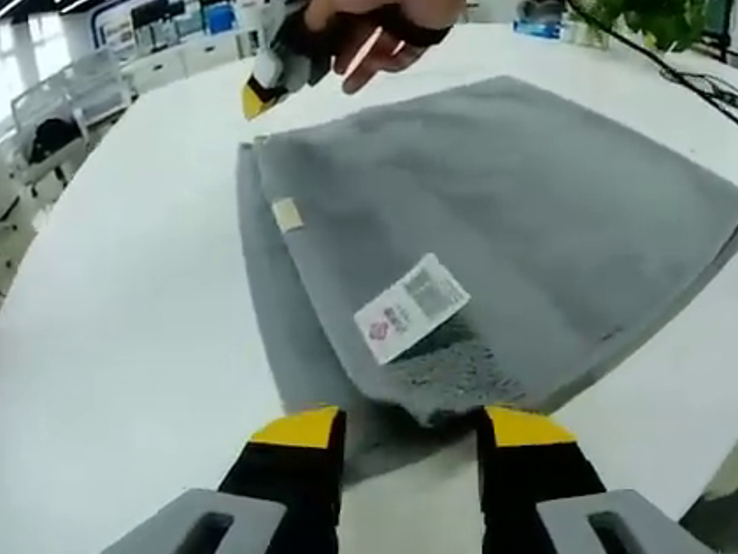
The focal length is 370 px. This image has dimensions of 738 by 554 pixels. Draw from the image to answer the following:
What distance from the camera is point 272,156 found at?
0.316 meters

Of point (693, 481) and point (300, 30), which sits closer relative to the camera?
point (693, 481)

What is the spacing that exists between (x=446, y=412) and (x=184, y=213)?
0.901ft

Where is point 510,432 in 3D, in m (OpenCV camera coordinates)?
(0.037, 0.043, 0.090)

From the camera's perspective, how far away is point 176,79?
2210 millimetres

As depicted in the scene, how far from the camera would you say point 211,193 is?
1.034 feet

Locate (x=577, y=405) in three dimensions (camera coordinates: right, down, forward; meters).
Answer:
(0.089, 0.059, 0.138)

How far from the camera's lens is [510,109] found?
13.57 inches

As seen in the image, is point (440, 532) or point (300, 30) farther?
point (300, 30)

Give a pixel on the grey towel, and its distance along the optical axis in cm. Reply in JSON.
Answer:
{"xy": [491, 202], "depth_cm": 23.7}

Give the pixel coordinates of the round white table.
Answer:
(106, 325)

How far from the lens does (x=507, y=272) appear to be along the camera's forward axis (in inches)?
7.43

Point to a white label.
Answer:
(412, 309)

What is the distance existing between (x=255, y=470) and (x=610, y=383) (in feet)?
0.497

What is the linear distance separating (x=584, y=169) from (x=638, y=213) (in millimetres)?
65

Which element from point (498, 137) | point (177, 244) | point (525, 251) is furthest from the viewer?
point (498, 137)

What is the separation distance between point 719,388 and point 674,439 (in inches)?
1.76

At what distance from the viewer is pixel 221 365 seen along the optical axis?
181mm

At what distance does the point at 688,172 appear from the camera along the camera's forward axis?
0.227 metres

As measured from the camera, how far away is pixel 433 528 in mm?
112
